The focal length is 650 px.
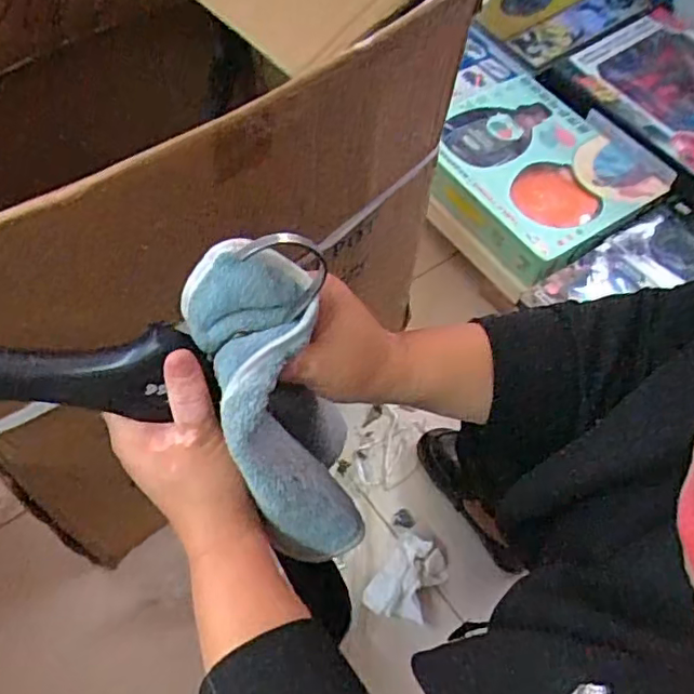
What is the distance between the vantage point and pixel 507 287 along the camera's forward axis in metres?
1.162

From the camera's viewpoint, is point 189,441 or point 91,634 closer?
point 189,441

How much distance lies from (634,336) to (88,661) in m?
0.733

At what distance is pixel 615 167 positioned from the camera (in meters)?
1.213

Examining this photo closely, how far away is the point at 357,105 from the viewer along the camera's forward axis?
1.759 feet

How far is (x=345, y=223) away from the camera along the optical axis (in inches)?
25.43

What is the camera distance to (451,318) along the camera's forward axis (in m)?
1.206

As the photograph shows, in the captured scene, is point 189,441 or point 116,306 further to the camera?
point 116,306

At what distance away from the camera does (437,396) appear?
436mm

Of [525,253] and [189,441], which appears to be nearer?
[189,441]

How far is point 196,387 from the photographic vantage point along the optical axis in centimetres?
36.7

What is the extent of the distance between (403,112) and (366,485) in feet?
1.848

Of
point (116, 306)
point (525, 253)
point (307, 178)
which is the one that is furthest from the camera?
point (525, 253)

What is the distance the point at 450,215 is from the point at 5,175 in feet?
2.256

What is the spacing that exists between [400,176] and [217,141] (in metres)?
0.286

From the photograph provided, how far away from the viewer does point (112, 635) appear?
81.2 centimetres

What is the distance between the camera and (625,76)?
139.9 cm

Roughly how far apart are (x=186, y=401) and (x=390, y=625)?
24.41 inches

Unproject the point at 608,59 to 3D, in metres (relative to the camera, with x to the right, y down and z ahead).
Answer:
(0.558, -0.614, 1.389)

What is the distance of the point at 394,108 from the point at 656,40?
115.5 cm

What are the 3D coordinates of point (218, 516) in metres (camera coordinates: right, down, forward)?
(-0.073, 0.096, 0.370)

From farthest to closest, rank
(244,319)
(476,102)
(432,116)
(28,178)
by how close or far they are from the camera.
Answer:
(476,102), (28,178), (432,116), (244,319)

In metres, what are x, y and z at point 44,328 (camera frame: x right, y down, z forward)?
(-0.210, -0.013, 0.452)
